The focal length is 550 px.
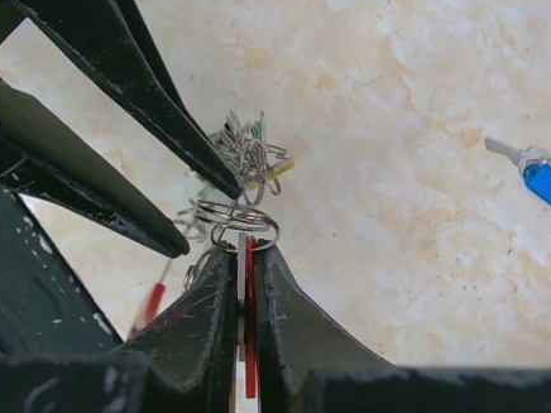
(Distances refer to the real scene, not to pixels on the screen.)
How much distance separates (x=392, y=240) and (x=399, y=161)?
2.22 inches

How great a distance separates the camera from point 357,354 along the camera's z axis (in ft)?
0.254

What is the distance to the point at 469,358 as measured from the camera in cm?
40.8

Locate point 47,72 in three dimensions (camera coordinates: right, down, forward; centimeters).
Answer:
(-14.6, -8.6, 34.1)

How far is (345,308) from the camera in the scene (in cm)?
38.9

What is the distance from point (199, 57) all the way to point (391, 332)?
234 mm

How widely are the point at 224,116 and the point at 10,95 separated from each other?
22.4 cm

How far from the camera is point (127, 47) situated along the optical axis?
0.367 feet

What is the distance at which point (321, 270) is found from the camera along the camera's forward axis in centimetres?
38.3

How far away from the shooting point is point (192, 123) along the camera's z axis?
0.134 m

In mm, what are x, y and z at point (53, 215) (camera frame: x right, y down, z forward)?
(-144, 5, 351)

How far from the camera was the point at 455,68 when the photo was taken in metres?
0.384

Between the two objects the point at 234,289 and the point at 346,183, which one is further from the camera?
the point at 346,183

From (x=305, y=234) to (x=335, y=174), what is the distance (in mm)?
46

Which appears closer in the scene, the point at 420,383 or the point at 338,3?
the point at 420,383

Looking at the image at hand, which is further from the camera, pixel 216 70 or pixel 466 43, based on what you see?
pixel 466 43

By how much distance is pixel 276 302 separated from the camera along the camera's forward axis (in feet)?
0.322

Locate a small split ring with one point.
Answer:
(240, 226)
